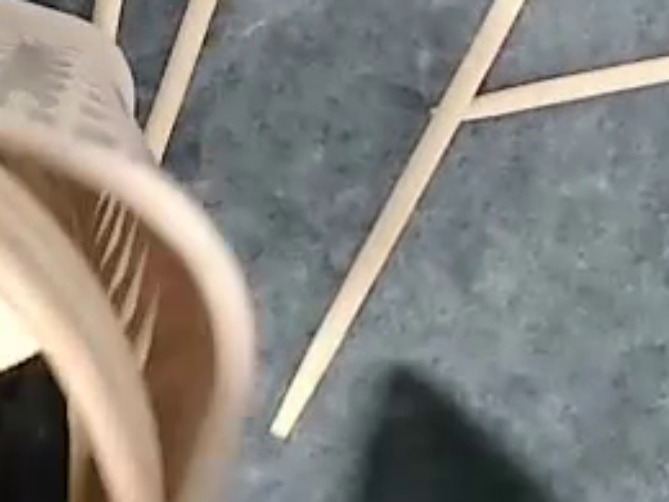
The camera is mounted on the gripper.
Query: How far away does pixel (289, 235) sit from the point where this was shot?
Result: approx. 26.3 cm
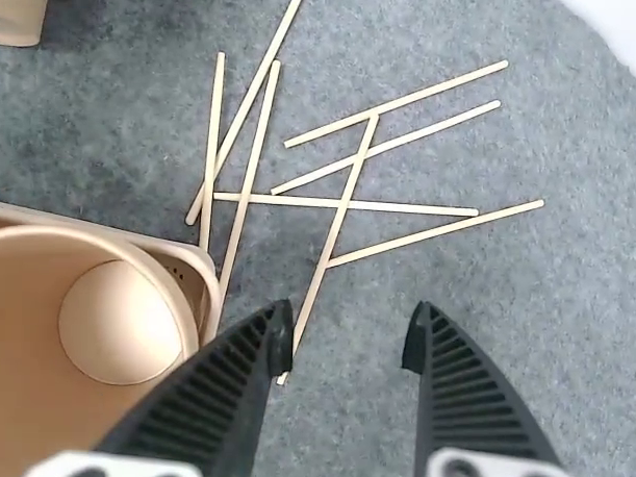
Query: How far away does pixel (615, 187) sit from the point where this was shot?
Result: approx. 38.2 cm
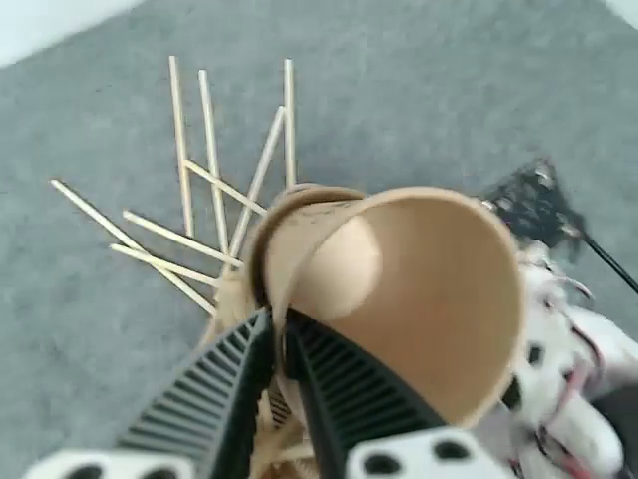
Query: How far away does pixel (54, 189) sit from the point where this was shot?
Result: approx. 35.1 cm
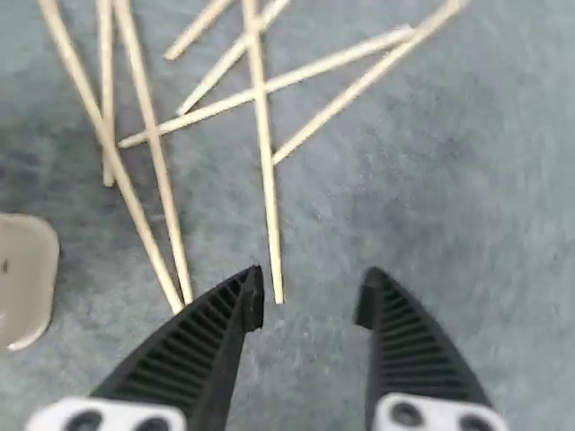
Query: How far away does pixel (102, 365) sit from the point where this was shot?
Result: approx. 22.9 cm
